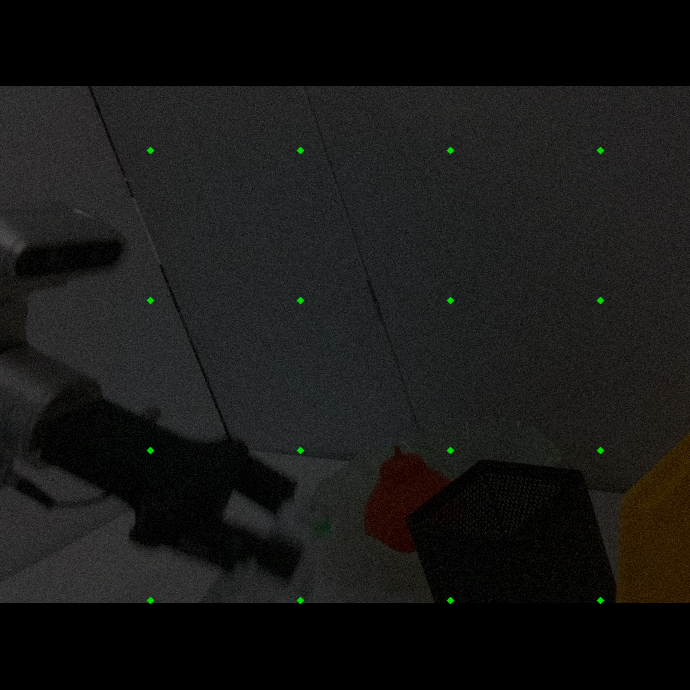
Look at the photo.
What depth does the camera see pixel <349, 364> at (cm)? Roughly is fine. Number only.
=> 75
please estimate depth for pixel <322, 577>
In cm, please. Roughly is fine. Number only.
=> 55
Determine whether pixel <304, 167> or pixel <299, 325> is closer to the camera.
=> pixel <304, 167>
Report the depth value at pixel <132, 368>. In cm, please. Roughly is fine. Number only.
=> 93
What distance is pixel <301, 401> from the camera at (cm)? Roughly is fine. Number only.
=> 85
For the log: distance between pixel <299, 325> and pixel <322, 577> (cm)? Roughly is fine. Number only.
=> 33
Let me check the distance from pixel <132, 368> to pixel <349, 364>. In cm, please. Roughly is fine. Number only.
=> 36
